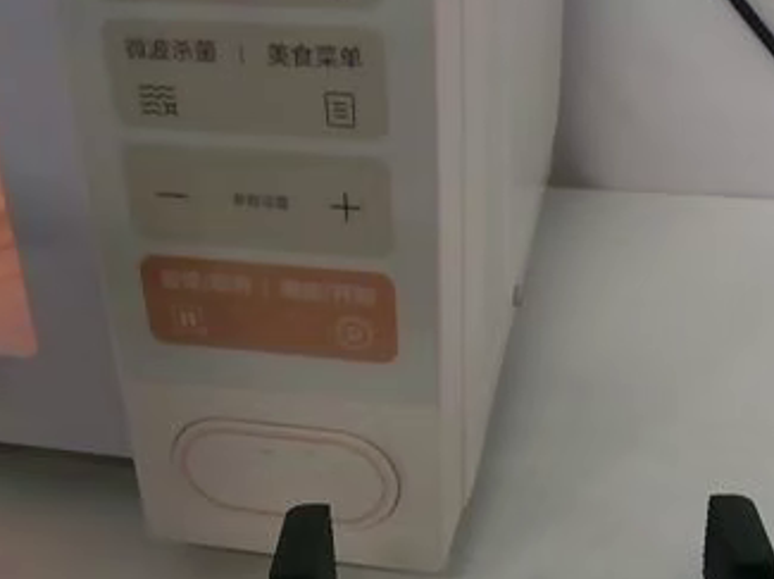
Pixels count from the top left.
A ruler laid along the button would read about six centimetres.
Relative to the camera, the button sits at a depth of twenty-three centimetres.
